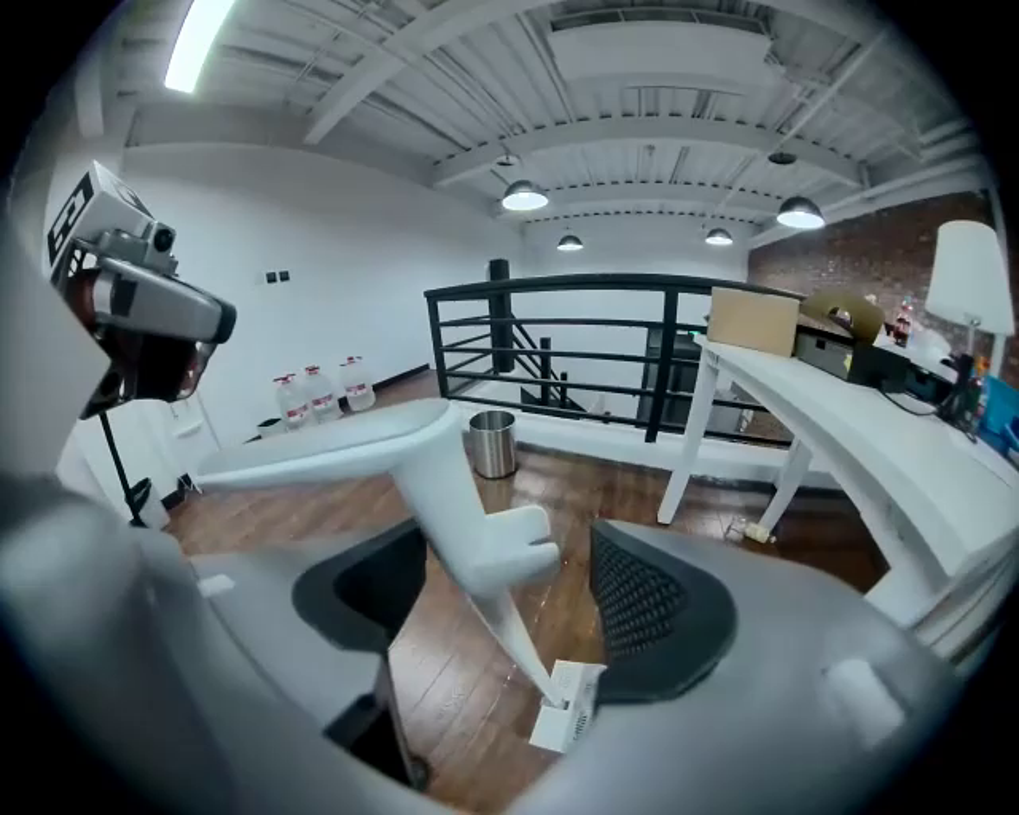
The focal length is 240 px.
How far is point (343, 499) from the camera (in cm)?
109.5
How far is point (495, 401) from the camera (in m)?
1.639
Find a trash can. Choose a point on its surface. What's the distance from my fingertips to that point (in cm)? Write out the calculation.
Where the fingertips would meet: at (488, 514), depth ~ 10.7 cm
Trash can: at (494, 448), depth ~ 117.8 cm
Forward = object depth - fingertip depth = 117.8 - 10.7 = 107.1 cm
Right of the fingertips ~ -4.0 cm
Down from the fingertips ~ 17.8 cm
Total distance = sqrt(forward**2 + right**2 + down**2) = sqrt(107.1**2 + (-4.0)**2 + 17.8**2) = 108.6 cm
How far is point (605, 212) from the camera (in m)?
4.719
